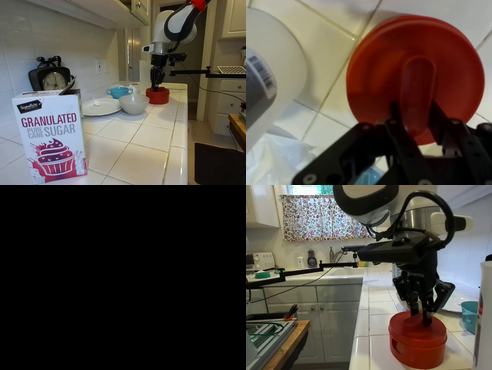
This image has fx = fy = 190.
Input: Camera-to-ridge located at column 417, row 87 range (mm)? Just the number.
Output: 148
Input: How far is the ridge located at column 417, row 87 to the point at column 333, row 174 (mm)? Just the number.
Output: 93
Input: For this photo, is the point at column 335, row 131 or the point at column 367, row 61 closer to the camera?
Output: point at column 367, row 61
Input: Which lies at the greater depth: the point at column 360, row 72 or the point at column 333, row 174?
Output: point at column 360, row 72
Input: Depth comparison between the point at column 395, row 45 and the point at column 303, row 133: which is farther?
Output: point at column 303, row 133
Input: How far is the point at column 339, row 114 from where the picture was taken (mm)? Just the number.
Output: 248
